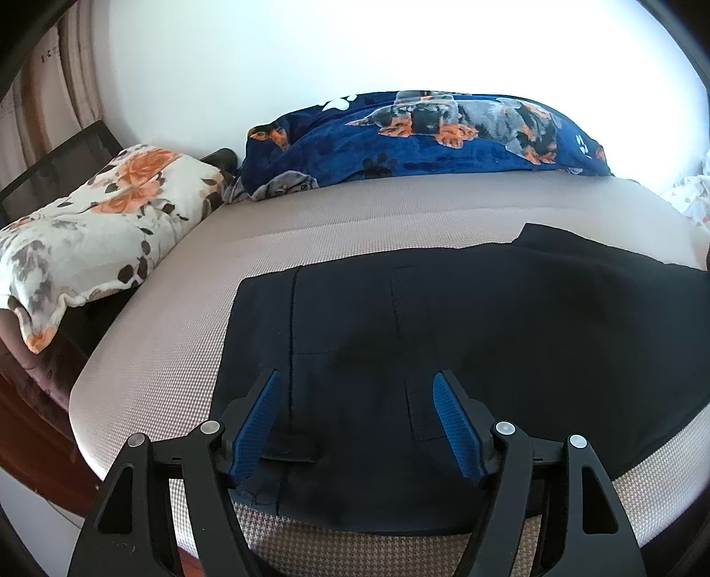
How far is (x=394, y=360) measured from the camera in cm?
14.7

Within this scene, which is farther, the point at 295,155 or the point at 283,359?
the point at 295,155

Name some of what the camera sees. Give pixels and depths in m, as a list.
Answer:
- flat black fabric pants (466, 337): 0.151 m

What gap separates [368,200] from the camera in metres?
0.377

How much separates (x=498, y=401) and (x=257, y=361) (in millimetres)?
137

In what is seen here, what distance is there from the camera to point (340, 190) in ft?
1.423

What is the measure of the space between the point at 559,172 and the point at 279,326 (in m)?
0.610

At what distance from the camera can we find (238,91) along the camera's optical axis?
1.518 feet

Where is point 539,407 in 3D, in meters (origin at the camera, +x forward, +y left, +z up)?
(0.116, -0.100, -0.058)

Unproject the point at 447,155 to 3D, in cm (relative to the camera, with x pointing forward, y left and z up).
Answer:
(40.8, -15.9, 25.4)

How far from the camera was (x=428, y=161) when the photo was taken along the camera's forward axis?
1.375 ft

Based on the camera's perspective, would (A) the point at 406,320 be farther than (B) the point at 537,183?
No

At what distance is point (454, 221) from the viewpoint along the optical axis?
296 mm

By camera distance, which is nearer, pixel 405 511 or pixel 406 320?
pixel 405 511

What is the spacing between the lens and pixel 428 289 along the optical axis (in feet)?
0.559

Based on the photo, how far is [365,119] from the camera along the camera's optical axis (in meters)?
0.418

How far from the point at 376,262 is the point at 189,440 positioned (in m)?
0.152

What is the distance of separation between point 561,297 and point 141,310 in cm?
44.6
